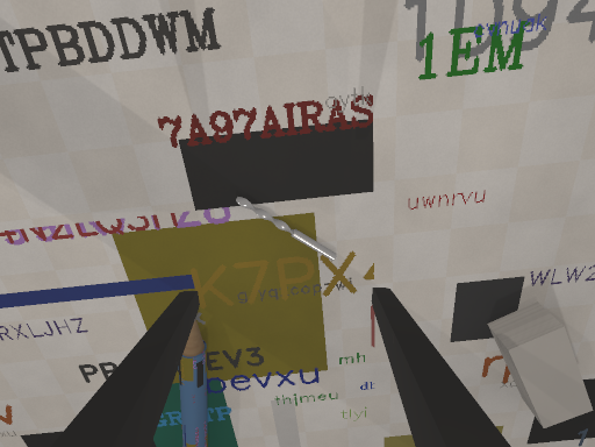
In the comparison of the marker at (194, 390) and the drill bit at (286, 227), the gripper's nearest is the drill bit.
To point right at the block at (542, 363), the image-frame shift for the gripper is down.
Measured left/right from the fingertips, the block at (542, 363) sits 128 mm to the right.
